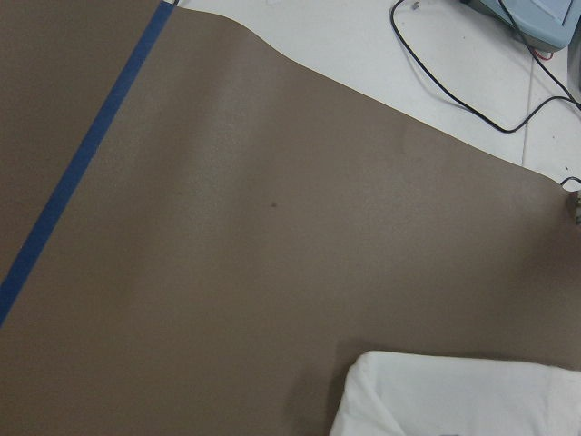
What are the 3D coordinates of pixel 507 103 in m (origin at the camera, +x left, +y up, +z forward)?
(-0.272, 0.147, 0.529)

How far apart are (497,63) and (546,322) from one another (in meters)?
0.365

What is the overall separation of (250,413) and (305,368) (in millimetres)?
41

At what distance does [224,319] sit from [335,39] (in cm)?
35.6

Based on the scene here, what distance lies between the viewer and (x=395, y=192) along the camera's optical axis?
315mm

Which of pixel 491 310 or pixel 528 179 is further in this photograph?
pixel 528 179

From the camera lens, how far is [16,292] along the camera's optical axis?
22.4cm

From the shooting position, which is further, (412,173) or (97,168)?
(412,173)

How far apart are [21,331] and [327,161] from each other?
21.3cm

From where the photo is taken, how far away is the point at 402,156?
327mm

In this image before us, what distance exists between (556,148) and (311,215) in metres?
0.413

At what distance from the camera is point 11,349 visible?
21.5 centimetres

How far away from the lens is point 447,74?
0.511 metres

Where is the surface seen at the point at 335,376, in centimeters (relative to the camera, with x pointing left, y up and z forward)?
(-2.7, -9.6, 26.1)

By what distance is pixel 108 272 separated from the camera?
0.787 ft

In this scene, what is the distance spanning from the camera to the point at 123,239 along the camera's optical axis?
0.248 m

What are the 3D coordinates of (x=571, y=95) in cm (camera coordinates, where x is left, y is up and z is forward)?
(-38.0, 16.9, 56.9)

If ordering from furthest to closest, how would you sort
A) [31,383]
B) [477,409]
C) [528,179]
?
1. [528,179]
2. [477,409]
3. [31,383]

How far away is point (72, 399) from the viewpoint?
217 millimetres

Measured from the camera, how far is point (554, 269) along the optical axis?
1.111ft

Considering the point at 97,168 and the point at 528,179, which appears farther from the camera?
the point at 528,179

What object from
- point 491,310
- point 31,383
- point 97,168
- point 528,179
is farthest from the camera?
point 528,179

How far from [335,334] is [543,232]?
0.205 meters
